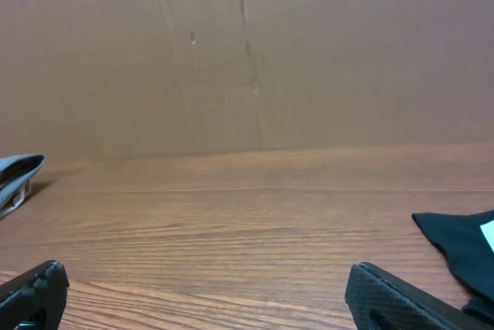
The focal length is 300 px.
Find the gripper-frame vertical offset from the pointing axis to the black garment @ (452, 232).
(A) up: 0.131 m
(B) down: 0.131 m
B
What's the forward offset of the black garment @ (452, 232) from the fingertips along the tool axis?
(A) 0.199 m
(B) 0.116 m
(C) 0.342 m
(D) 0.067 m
A
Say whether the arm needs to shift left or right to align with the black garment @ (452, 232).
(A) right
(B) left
A
